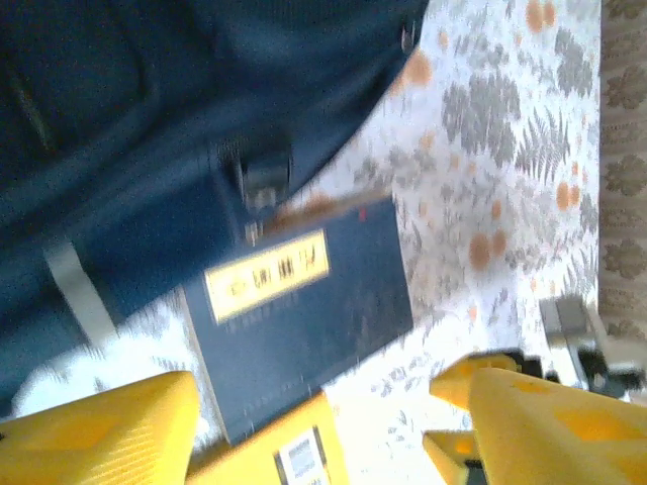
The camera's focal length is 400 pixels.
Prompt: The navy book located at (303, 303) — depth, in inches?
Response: 11 in

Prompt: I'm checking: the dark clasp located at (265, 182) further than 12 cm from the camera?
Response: yes

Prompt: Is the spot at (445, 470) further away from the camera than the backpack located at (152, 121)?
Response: yes

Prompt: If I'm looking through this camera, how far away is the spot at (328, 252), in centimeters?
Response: 29 cm

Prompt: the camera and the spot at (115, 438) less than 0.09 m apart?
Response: yes

